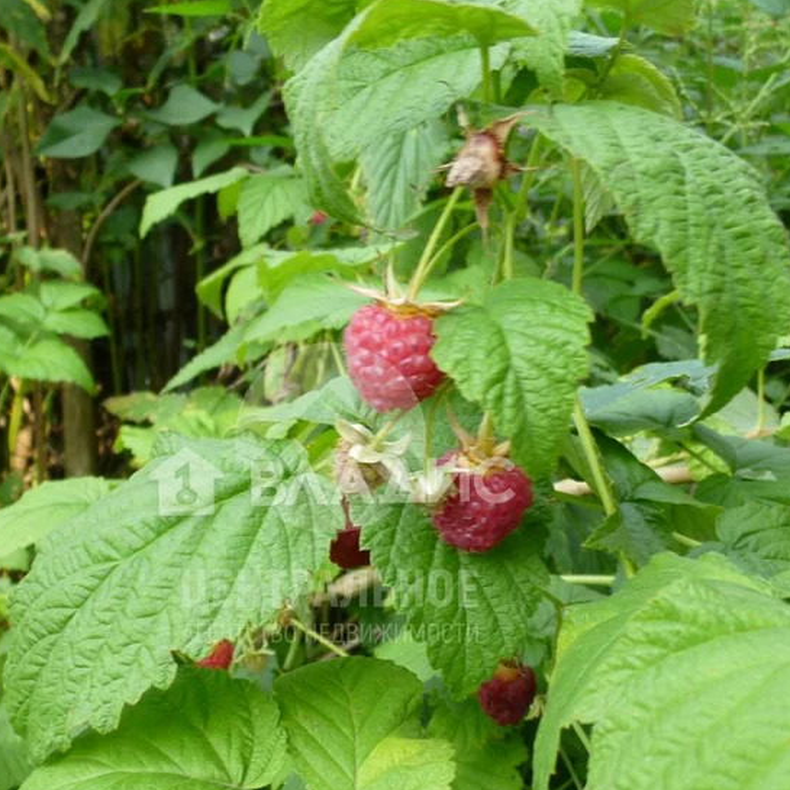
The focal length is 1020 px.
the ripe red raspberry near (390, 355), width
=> 2.1 cm.
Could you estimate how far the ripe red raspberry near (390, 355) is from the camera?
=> 19.1 cm.
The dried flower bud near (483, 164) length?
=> 2.0 cm.
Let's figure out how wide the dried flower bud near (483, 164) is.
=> 1.2 cm.
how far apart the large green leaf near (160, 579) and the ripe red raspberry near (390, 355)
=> 6.3 cm.
